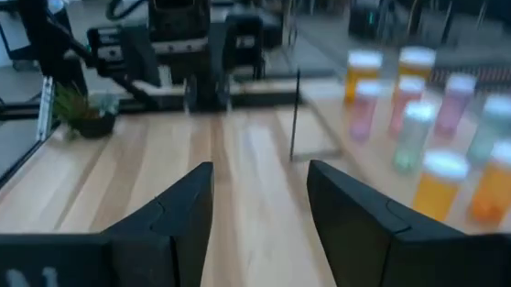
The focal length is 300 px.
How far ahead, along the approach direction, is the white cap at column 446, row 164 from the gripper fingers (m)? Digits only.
0.083
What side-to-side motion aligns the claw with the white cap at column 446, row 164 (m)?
right: 0.134
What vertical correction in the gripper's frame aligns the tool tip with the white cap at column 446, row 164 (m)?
down: 0.041
